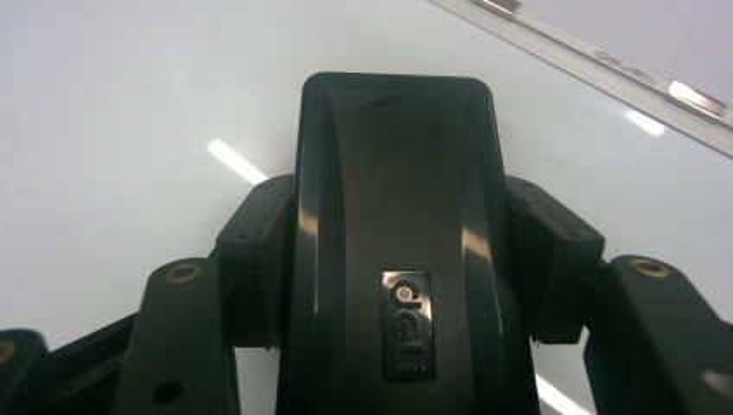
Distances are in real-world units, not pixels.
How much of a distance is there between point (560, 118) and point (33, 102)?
182 mm

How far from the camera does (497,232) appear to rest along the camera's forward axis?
3.22 inches

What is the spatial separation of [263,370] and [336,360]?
33mm

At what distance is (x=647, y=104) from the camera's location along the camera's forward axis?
133 mm

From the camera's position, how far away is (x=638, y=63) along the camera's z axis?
154mm

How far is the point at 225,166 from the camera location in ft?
0.396

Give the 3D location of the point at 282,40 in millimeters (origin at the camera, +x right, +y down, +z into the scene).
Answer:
(-32, -63, 142)

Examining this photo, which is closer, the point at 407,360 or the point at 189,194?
the point at 407,360

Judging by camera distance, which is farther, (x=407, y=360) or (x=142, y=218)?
(x=142, y=218)

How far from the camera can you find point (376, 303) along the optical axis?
0.073m

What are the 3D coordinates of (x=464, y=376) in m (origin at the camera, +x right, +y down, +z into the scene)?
(0.018, 0.031, 0.068)

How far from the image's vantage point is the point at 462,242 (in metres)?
0.079

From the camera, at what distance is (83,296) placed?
104 millimetres

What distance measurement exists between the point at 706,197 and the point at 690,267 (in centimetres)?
2.6

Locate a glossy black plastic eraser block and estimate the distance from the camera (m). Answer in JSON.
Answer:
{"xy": [396, 215], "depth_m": 0.081}

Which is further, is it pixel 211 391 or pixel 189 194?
pixel 189 194

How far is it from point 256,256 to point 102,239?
7.3 centimetres

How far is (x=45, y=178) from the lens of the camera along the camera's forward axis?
0.117 meters
